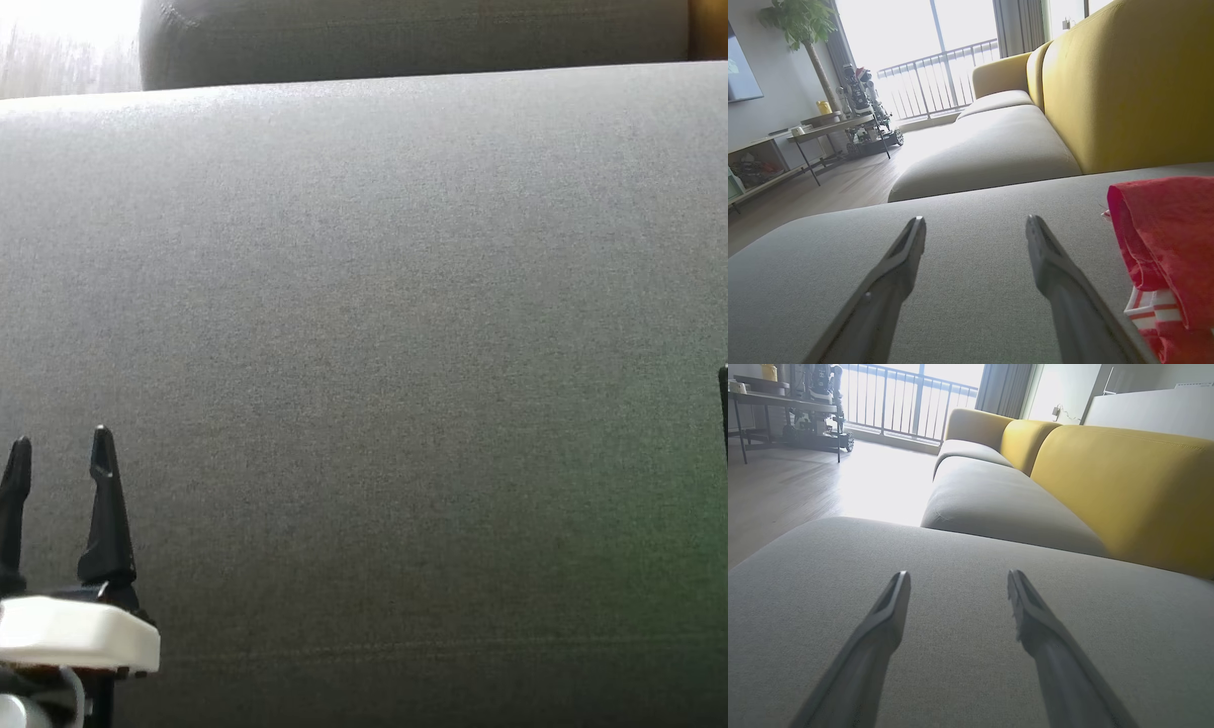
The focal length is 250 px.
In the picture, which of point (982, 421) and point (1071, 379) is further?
point (982, 421)

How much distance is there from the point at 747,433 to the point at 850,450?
0.936 m

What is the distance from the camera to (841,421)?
2608mm

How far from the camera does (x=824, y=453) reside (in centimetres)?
240.1

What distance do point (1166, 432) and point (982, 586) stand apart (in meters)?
1.235

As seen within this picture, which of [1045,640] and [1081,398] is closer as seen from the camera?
[1045,640]

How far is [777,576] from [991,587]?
278 mm

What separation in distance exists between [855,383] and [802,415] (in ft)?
4.368

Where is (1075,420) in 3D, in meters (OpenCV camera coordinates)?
(0.776, -0.942, 1.910)

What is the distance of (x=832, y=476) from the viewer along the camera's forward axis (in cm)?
183.2

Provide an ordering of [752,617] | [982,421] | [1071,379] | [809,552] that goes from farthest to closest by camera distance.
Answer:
[982,421]
[1071,379]
[809,552]
[752,617]

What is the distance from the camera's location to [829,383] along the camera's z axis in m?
2.352

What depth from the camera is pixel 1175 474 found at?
663 mm

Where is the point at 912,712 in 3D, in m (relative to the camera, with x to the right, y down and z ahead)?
(-0.047, 0.135, 0.189)

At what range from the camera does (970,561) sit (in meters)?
0.403

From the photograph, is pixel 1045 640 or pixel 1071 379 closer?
pixel 1045 640

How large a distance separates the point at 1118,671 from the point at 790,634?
33.9 cm

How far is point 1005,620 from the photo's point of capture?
29.5cm

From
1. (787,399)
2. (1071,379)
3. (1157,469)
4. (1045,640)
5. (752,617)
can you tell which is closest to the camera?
(1045,640)

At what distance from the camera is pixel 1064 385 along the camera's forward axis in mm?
2214

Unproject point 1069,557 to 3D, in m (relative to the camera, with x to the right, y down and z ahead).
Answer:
(0.197, 0.024, 0.508)

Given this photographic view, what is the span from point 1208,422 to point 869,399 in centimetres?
390.1

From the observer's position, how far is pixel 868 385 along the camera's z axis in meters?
3.466
